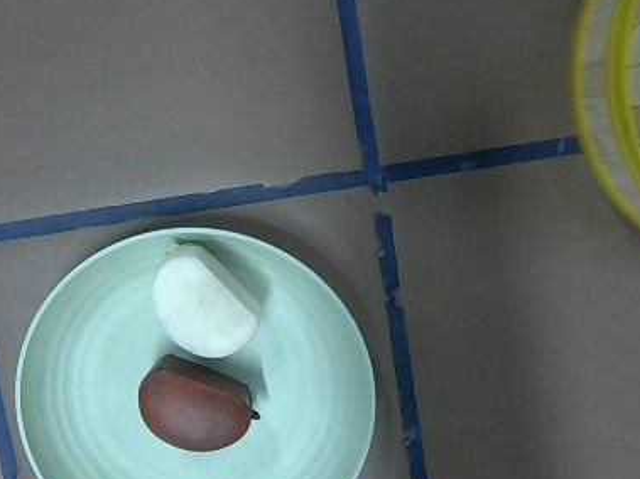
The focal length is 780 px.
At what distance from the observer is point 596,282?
45.6 centimetres

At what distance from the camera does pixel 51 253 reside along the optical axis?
0.451 m

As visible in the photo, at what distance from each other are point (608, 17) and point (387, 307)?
19.4 centimetres

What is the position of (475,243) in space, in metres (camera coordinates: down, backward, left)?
(0.003, -0.452, -0.090)

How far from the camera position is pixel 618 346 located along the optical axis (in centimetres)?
46.1

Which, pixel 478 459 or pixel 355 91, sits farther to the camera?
pixel 478 459

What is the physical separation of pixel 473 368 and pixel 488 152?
12.7 cm

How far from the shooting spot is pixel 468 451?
1.537 feet

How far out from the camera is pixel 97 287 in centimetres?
43.6

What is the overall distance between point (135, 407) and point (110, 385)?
0.020 metres

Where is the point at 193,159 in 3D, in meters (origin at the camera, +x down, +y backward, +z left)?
(-0.045, -0.444, 0.072)

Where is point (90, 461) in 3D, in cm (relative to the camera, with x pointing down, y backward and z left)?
(13.1, -45.6, 13.5)

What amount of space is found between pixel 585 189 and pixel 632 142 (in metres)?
0.073

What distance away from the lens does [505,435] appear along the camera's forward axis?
18.40 inches

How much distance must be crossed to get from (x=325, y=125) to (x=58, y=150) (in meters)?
0.151

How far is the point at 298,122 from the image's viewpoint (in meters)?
0.442

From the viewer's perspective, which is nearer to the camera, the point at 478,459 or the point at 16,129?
the point at 16,129

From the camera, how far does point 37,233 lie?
0.448m

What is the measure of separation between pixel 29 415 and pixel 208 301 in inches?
5.00

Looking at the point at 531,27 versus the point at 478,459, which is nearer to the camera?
the point at 531,27

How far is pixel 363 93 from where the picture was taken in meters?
0.440
